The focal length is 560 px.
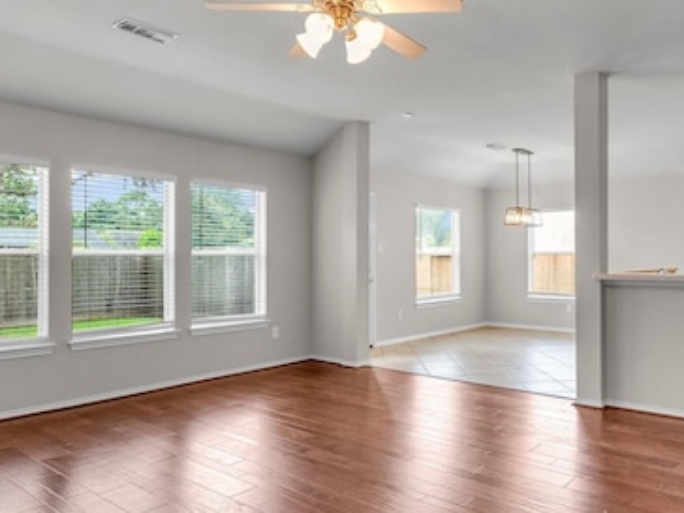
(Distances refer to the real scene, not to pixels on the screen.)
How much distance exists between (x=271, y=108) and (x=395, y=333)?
12.3ft

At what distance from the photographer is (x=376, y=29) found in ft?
8.54

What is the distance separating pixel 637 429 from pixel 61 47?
15.7ft

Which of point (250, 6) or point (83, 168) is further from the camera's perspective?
point (83, 168)

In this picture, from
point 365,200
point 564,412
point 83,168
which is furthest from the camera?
point 365,200

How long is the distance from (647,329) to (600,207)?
3.38 ft

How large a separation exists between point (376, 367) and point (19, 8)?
4.36 m

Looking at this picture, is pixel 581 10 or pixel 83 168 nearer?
pixel 581 10

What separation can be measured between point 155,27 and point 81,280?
241 cm

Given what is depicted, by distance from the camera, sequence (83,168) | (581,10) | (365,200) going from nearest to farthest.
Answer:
(581,10), (83,168), (365,200)

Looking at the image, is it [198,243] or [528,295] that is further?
[528,295]

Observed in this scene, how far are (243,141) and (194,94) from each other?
1.03 meters

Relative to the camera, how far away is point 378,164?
25.2 feet

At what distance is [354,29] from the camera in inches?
105

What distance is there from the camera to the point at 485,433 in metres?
3.76

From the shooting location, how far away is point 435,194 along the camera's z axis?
8.58 metres

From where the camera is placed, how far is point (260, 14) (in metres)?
3.44

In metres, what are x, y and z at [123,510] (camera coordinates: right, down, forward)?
(-1.03, 1.23, 2.89)

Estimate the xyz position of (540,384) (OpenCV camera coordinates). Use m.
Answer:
(1.89, 1.22, 5.09)

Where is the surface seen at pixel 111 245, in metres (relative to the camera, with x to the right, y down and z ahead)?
(-1.99, -0.09, 5.37)

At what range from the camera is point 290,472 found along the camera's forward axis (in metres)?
3.25

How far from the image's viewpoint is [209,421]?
437 cm

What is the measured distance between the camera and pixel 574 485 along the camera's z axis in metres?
2.81
